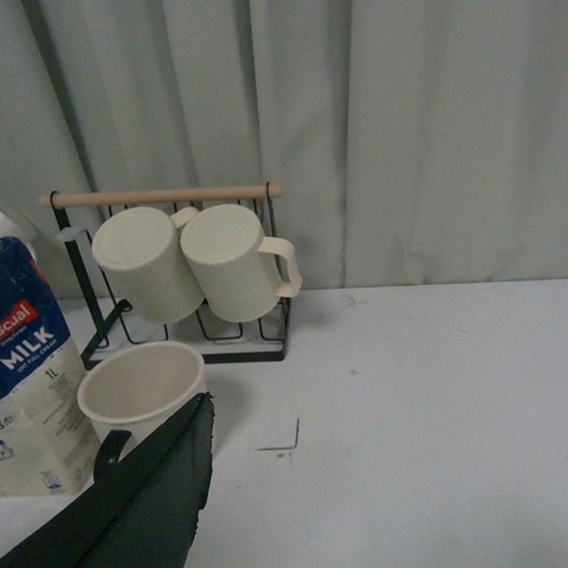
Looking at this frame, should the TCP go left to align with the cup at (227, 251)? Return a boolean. True
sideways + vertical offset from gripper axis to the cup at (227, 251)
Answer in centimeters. Left by 11.5 centimeters; down by 10.9 centimeters
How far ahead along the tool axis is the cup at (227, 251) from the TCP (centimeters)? 30.1 centimeters
